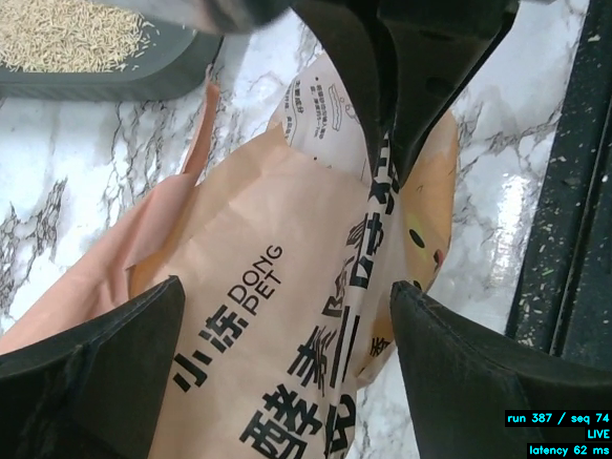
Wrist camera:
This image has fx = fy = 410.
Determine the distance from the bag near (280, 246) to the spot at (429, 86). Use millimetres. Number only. 87
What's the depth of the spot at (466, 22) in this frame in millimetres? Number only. 76
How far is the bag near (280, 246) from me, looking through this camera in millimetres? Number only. 173
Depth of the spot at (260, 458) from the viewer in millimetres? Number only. 131
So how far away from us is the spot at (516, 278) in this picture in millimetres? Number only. 284
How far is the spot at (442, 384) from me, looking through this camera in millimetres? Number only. 97
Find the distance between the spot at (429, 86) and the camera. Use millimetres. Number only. 114
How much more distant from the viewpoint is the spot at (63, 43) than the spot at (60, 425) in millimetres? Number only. 304
